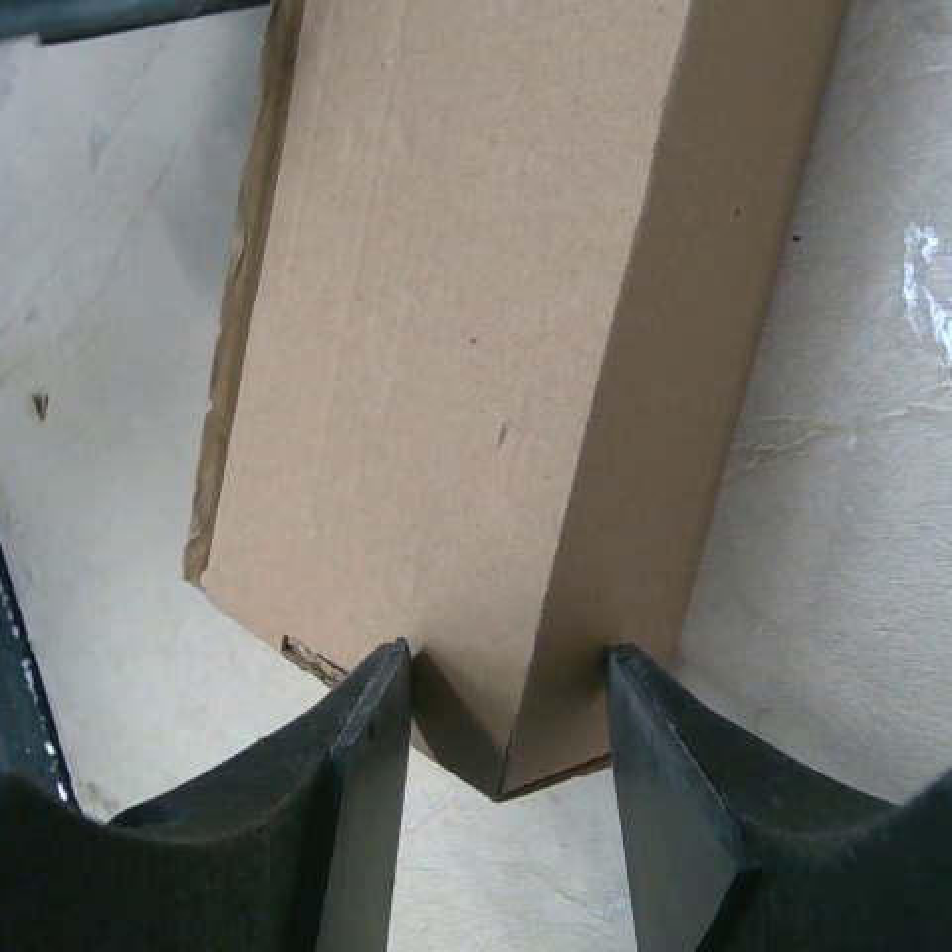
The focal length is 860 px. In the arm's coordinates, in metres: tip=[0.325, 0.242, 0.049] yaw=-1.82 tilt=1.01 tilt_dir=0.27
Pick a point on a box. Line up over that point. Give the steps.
Box: pixel (522, 169)
Going straight down, the gripper lands at: (512, 640)
Offset right in the picture ≈ 0.011 m
Offset up in the picture ≈ 0.076 m
Picture right, in the arm's axes = (cos(yaw), sin(yaw)) = (cos(-1.82), sin(-1.82)) = (-0.247, -0.969)
Picture up, in the arm's axes = (-sin(yaw), cos(yaw)) = (0.969, -0.247)
Move = offset right × picture right + offset up × picture up = 0.011 × (-0.247, -0.969) + 0.076 × (0.969, -0.247) = (0.071, -0.029) m
New position = tip + move = (0.325, 0.242) + (0.071, -0.029) = (0.396, 0.213) m
Length of the move = √(0.071² + (-0.029)²) = 0.077 m
Already lined up (within 0.02 m)? 0.077 ≥ 0.02, so no
